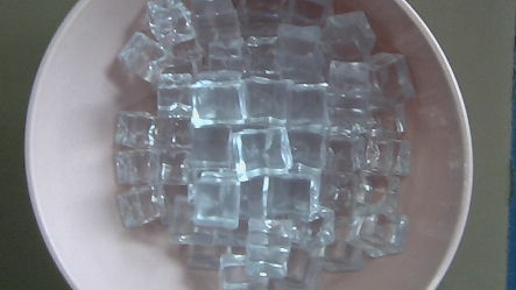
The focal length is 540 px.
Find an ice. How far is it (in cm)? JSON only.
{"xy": [135, 126], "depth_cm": 29.8}
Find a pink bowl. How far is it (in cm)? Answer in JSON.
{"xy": [128, 275], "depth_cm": 27.9}
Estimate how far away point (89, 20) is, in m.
0.250
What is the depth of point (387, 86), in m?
0.277
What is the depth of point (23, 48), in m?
0.350
